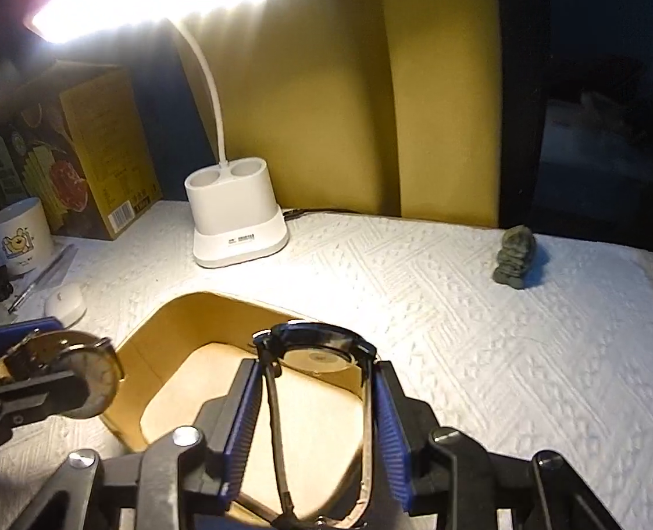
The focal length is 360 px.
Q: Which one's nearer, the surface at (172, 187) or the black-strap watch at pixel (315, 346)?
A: The black-strap watch at pixel (315, 346) sits closer.
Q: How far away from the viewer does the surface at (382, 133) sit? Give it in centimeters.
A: Roughly 35.7 centimeters from the viewpoint.
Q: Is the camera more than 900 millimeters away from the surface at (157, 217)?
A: No.
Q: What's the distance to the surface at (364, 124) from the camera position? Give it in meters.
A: The camera is 0.348 meters from the surface at (364, 124).
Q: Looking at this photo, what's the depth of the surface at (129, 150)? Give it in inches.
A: The camera is 16.5 inches from the surface at (129, 150).
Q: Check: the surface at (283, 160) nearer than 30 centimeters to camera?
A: No.
